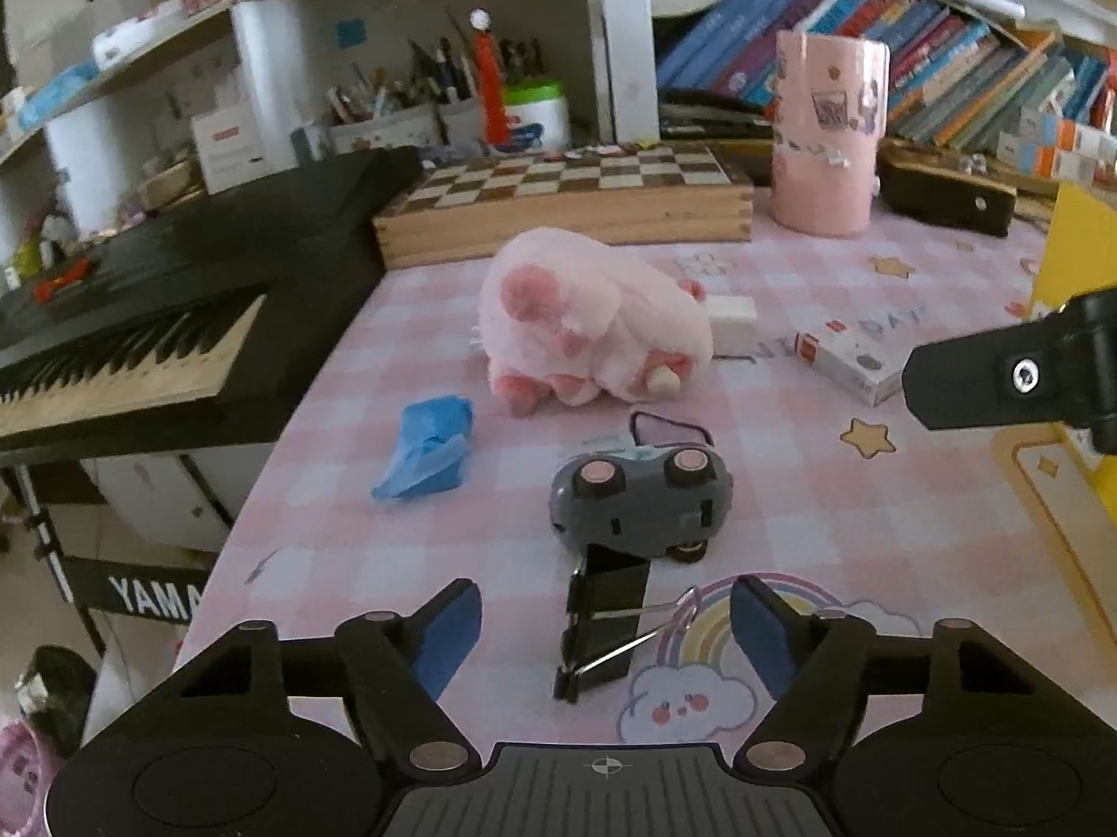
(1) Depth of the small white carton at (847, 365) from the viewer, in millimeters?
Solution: Its depth is about 259 mm.
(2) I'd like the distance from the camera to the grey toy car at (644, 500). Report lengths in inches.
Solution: Around 7.1 in.
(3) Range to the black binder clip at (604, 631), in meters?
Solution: 0.153 m from the camera.
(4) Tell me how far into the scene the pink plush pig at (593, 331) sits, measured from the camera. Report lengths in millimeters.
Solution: The camera is 229 mm from the pink plush pig at (593, 331).
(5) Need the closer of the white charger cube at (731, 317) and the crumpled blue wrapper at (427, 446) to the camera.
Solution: The crumpled blue wrapper is nearer.
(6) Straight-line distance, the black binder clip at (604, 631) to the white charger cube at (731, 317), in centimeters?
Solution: I get 17.9 cm.
